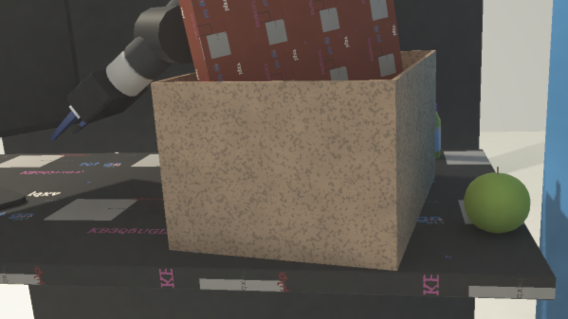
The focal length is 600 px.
What's the camera's distance to the box near 296,24? A rough figure will do.
=> About 32 inches.
Quick one: depth of point 99,208? A rough figure will do.
=> Around 39 inches.
What distance is point 564,35 from the camera at? A rough figure will do.
=> It's about 42 inches away.
Taking 26 inches as the threshold, is point 342,310 beyond it from the camera?
=> yes
Please report the distance between the lens and point 357,148. A rough figure will do.
=> 26 inches, roughly.
Distance to point 451,13 exceeds distance to point 156,224 by how much? A rough figure will do.
=> Approximately 16 inches.
From the camera, how far is point 165,10? A rough figure will do.
=> About 33 inches.
